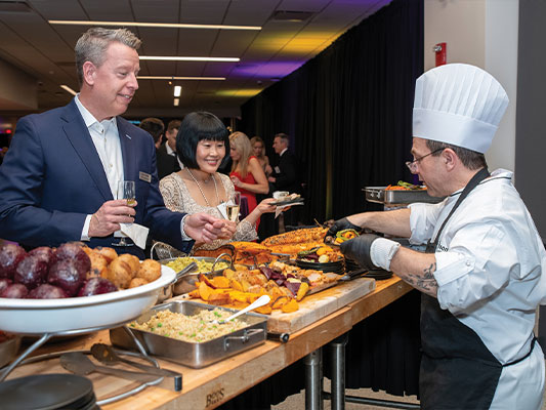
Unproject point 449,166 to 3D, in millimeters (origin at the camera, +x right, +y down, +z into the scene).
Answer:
(649, -141, 1947)

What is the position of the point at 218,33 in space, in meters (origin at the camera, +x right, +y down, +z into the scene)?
(-0.83, -2.64, 8.20)

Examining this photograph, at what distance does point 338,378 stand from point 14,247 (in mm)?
1694

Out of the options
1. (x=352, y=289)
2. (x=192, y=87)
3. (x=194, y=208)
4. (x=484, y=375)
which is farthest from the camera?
(x=192, y=87)

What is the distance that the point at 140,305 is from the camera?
3.96 feet

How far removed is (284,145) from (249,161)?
2.90 meters

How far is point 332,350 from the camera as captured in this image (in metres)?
2.47

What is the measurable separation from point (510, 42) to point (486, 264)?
345 cm

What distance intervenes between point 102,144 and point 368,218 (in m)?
1.28

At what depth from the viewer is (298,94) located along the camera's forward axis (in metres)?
11.5

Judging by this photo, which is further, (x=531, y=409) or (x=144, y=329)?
(x=531, y=409)

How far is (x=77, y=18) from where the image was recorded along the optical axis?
7320 millimetres

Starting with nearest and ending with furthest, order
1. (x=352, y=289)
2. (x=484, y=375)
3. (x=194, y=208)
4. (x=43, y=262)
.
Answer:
1. (x=43, y=262)
2. (x=484, y=375)
3. (x=352, y=289)
4. (x=194, y=208)

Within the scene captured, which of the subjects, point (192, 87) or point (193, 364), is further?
point (192, 87)

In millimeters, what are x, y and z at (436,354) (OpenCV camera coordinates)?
(577, 524, 1862)

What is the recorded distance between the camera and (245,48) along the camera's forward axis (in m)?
9.31

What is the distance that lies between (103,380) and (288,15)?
6.73 m

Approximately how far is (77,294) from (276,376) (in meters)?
1.93

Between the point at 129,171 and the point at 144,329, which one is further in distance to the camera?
the point at 129,171

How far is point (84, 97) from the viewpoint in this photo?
7.36 ft

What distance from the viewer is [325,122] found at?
9742mm

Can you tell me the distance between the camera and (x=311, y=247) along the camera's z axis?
263cm

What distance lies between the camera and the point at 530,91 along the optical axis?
4.21 metres
